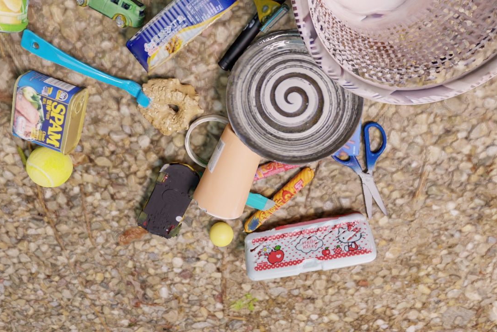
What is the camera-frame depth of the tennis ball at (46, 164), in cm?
64.3
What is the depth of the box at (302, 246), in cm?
67.1
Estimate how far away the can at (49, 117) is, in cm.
60.7
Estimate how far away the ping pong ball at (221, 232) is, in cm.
70.1
